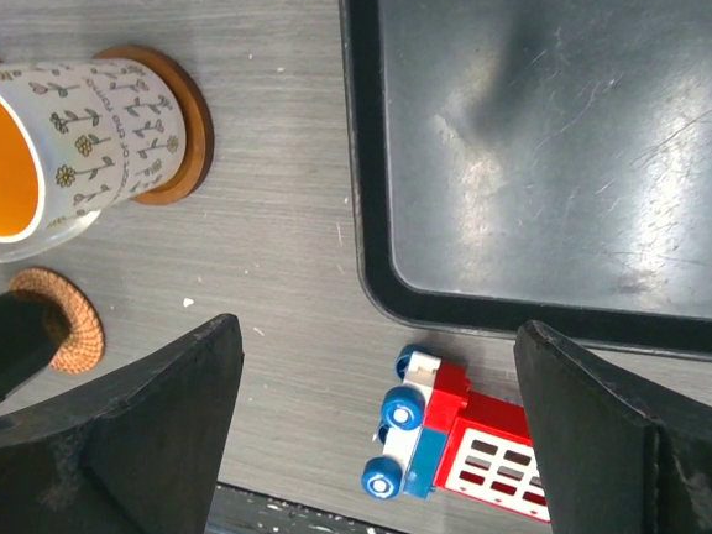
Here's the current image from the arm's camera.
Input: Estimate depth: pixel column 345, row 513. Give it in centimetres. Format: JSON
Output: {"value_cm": 47.6}
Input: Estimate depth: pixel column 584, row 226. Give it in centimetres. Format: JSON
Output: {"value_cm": 30.6}
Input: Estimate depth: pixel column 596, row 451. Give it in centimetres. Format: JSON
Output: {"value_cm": 9.1}
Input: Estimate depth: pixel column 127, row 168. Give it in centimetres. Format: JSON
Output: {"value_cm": 32.1}
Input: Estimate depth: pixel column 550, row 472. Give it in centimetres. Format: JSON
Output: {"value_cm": 11.7}
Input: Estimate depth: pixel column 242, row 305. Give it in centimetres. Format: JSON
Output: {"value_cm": 42.3}
